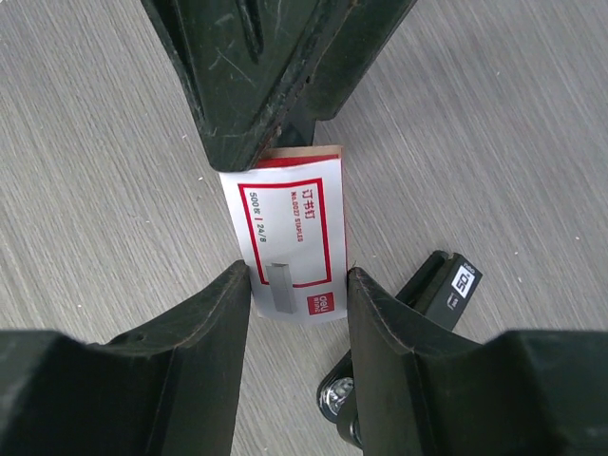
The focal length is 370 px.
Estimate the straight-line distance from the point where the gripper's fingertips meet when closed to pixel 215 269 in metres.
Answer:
0.142

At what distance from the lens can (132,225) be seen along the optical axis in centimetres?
27.1

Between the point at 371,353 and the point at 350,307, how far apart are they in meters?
0.037

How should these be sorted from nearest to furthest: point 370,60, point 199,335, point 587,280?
point 199,335, point 370,60, point 587,280

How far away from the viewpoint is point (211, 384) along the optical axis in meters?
0.081

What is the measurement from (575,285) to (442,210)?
0.425 feet

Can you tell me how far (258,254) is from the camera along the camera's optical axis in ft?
0.432

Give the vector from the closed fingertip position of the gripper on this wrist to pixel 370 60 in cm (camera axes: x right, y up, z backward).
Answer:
(3.0, 8.9, -0.7)

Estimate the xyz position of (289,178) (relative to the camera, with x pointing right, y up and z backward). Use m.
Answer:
(-0.005, 0.015, -0.117)

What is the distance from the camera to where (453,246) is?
0.296m

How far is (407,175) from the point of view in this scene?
0.298 metres

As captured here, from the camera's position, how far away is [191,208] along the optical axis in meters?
0.277

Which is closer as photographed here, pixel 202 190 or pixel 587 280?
pixel 202 190

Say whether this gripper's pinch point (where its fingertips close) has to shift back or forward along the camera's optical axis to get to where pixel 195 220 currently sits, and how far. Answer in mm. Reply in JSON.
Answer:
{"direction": "forward", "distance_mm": 127}

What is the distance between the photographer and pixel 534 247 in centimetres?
30.4

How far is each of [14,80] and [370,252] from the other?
29.5cm

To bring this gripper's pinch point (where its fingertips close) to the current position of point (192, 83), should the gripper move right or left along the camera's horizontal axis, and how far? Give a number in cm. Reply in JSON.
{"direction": "left", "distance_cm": 2.7}

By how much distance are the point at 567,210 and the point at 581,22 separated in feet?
0.562

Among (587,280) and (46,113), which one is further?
(587,280)

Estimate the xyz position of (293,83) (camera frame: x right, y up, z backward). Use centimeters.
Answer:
(-0.3, 3.5, -9.0)

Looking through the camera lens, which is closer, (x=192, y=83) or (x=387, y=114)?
(x=192, y=83)

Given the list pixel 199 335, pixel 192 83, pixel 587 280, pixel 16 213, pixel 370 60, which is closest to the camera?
pixel 199 335

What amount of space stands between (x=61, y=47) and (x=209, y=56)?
0.260m

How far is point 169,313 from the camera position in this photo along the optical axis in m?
0.093

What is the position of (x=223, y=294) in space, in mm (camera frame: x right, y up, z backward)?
(-24, -19, -107)

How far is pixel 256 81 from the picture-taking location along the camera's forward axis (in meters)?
0.093

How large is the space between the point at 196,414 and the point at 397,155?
264mm
